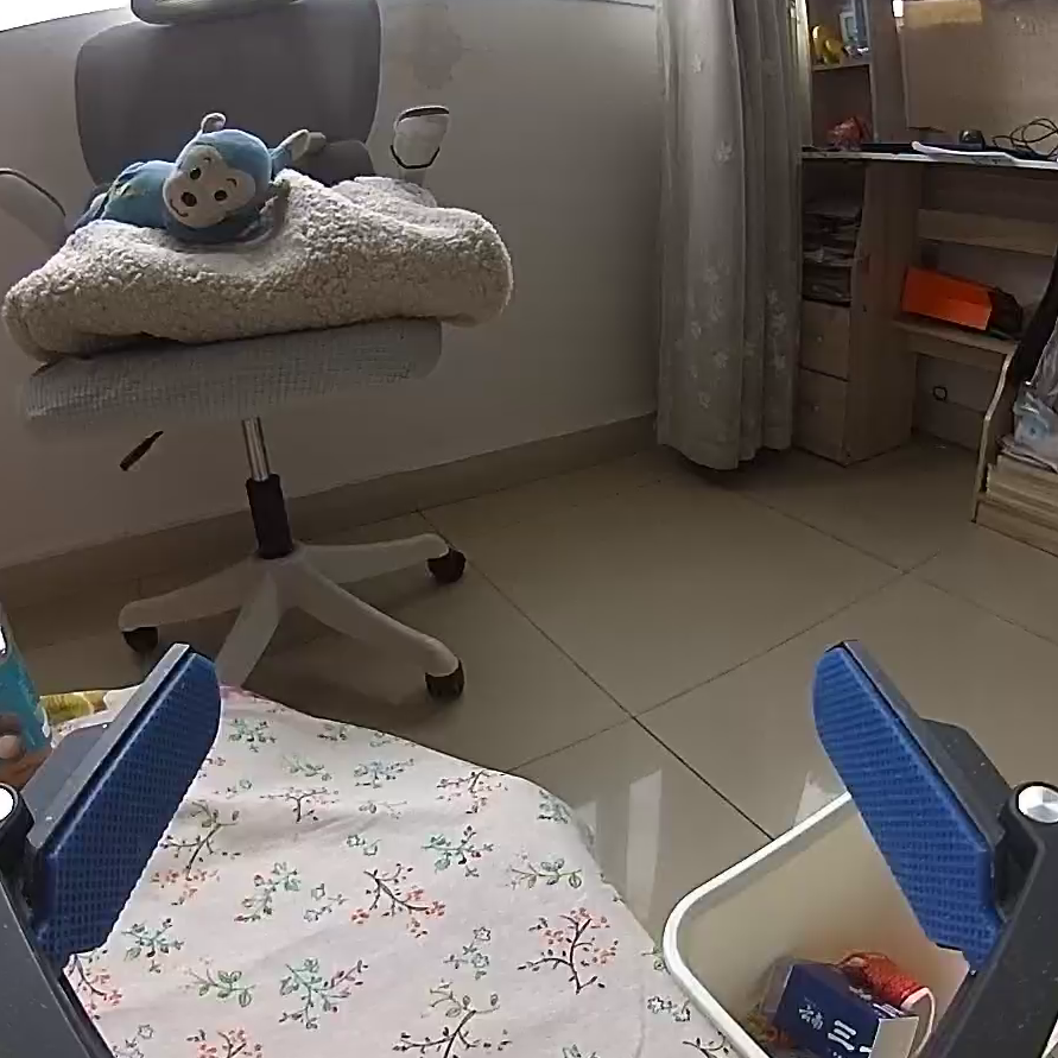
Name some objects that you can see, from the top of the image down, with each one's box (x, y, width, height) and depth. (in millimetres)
1. blue plush toy: [78, 113, 237, 133], 682 mm
2. cream fleece blanket: [4, 170, 508, 190], 690 mm
3. orange box: [901, 266, 94, 65], 1445 mm

